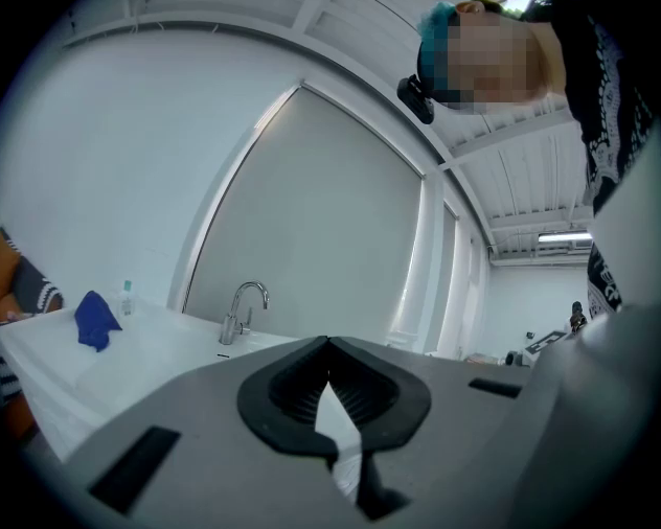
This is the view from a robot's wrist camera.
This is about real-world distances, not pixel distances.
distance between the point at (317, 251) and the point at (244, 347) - 63.2cm.
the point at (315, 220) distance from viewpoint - 93.2cm.
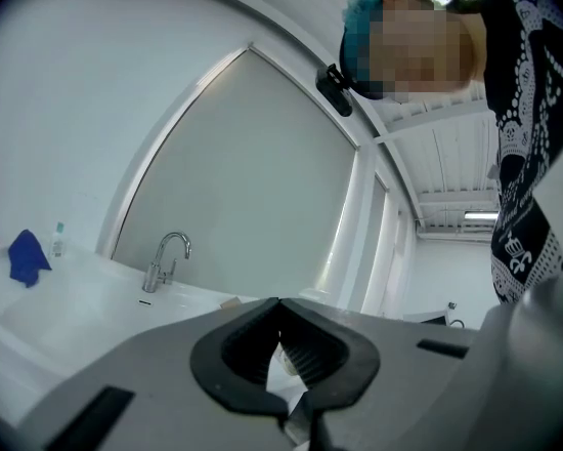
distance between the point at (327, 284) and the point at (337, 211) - 72.5cm.
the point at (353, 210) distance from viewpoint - 151.2cm.
